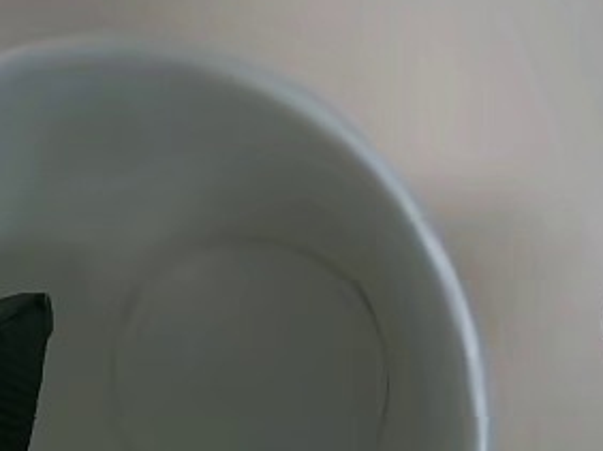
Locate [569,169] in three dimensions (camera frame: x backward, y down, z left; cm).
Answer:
(-16.6, -1.1, -5.1)

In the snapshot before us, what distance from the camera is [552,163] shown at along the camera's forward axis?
0.17m

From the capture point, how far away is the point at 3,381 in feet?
0.27

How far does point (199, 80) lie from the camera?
8.4 centimetres

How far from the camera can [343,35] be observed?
0.577ft

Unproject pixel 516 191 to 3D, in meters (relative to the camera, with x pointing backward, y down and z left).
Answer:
(-0.166, -0.006, -0.041)

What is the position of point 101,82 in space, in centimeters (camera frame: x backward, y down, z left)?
(-8.7, -1.5, 2.1)

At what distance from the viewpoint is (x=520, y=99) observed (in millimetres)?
169

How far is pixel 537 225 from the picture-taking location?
0.537 ft

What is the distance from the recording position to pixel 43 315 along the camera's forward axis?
9.4 centimetres

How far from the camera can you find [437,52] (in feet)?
0.57

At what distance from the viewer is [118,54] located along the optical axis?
8.3 centimetres

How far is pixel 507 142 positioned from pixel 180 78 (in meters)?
0.10
